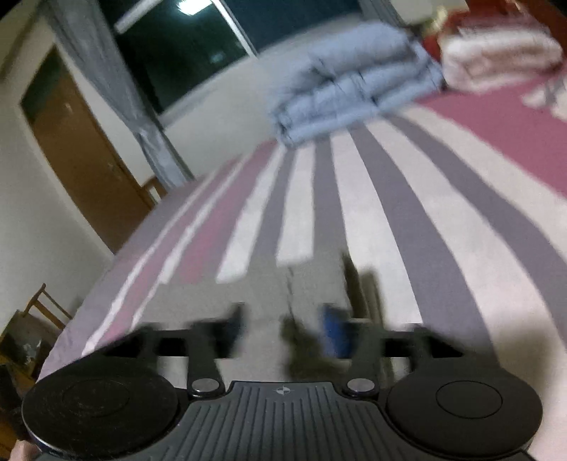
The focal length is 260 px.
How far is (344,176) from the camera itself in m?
0.466

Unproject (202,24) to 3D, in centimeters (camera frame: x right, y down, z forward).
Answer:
(-53.1, -142.1, 120.6)

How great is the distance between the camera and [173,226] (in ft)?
2.660

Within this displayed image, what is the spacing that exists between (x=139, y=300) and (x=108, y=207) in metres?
1.870

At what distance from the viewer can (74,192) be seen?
6.021ft

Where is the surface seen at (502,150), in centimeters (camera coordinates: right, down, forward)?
(34.5, -14.9, 29.2)

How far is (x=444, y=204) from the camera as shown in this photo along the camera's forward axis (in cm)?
28.4

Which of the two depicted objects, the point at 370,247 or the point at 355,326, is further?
the point at 370,247

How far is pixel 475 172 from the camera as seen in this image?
295 mm

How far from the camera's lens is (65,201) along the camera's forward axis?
1856 mm

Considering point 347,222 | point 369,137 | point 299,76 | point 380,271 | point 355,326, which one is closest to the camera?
point 355,326

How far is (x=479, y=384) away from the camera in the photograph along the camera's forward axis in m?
0.046

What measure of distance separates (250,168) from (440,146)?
622 millimetres

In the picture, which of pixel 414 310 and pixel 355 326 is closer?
pixel 355 326

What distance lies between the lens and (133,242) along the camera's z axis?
3.171 ft

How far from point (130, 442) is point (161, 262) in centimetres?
66.0

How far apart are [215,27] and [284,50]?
0.496 m

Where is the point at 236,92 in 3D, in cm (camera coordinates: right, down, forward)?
(-29.7, -95.2, 144.4)

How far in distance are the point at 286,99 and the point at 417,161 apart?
0.468 meters

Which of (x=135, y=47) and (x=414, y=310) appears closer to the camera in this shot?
(x=414, y=310)

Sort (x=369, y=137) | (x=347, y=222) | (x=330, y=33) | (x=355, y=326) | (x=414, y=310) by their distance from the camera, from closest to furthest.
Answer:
(x=355, y=326), (x=414, y=310), (x=347, y=222), (x=369, y=137), (x=330, y=33)

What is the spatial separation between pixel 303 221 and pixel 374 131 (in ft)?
1.112

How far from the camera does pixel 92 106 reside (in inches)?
56.26
